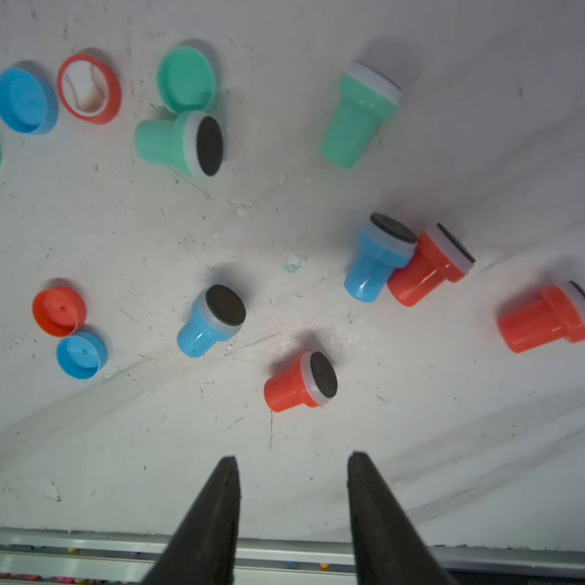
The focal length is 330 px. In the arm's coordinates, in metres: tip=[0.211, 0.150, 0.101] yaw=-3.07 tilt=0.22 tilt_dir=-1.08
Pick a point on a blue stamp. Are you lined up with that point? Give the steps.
Blue stamp: at (209, 321)
Going straight down, the gripper lands at: (308, 346)
Error right in the image ≈ -0.047 m
Error up in the image ≈ 0.017 m
Image right, in the arm's axes = (cos(yaw), sin(yaw)) = (cos(-3.07), sin(-3.07)) = (-0.997, -0.072)
Image up, in the arm's axes = (-sin(yaw), cos(yaw)) = (0.072, -0.997)
Move = error right · image right + error up · image up = -0.047 · (-0.997, -0.072) + 0.017 · (0.072, -0.997) = (0.048, -0.014) m
Target = tip + move = (0.211, 0.150) + (0.048, -0.014) = (0.259, 0.136) m
Distance to move = √(0.048² + (-0.014)²) = 0.050 m
Lined up (within 0.02 m)? 0.050 ≥ 0.02, so no
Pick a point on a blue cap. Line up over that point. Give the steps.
Blue cap: at (81, 354)
Going straight down, the gripper lands at: (308, 346)
Error right in the image ≈ -0.135 m
Error up in the image ≈ -0.014 m
Image right, in the arm's axes = (cos(yaw), sin(yaw)) = (cos(-3.07), sin(-3.07)) = (-0.997, -0.072)
Image up, in the arm's axes = (-sin(yaw), cos(yaw)) = (0.072, -0.997)
Move = error right · image right + error up · image up = -0.135 · (-0.997, -0.072) + (-0.014) · (0.072, -0.997) = (0.134, 0.024) m
Target = tip + move = (0.211, 0.150) + (0.134, 0.024) = (0.345, 0.174) m
Distance to move = √(0.134² + 0.024²) = 0.136 m
Lined up before moving (within 0.02 m)? 0.136 ≥ 0.02, so no
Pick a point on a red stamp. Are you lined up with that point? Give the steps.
Red stamp: at (299, 382)
Going straight down, the gripper lands at: (308, 346)
Error right in the image ≈ -0.004 m
Error up in the image ≈ -0.013 m
Image right, in the arm's axes = (cos(yaw), sin(yaw)) = (cos(-3.07), sin(-3.07)) = (-0.997, -0.072)
Image up, in the arm's axes = (-sin(yaw), cos(yaw)) = (0.072, -0.997)
Move = error right · image right + error up · image up = -0.004 · (-0.997, -0.072) + (-0.013) · (0.072, -0.997) = (0.003, 0.013) m
Target = tip + move = (0.211, 0.150) + (0.003, 0.013) = (0.214, 0.163) m
Distance to move = √(0.003² + 0.013²) = 0.013 m
Lined up (within 0.02 m)? 0.013 < 0.02, so yes
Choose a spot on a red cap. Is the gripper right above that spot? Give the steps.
Red cap: at (59, 312)
Going straight down, the gripper lands at: (308, 346)
Error right in the image ≈ -0.146 m
Error up in the image ≈ 0.010 m
Image right, in the arm's axes = (cos(yaw), sin(yaw)) = (cos(-3.07), sin(-3.07)) = (-0.997, -0.072)
Image up, in the arm's axes = (-sin(yaw), cos(yaw)) = (0.072, -0.997)
Move = error right · image right + error up · image up = -0.146 · (-0.997, -0.072) + 0.010 · (0.072, -0.997) = (0.146, 0.001) m
Target = tip + move = (0.211, 0.150) + (0.146, 0.001) = (0.357, 0.151) m
Distance to move = √(0.146² + 0.001²) = 0.146 m
Lined up (within 0.02 m)? 0.146 ≥ 0.02, so no
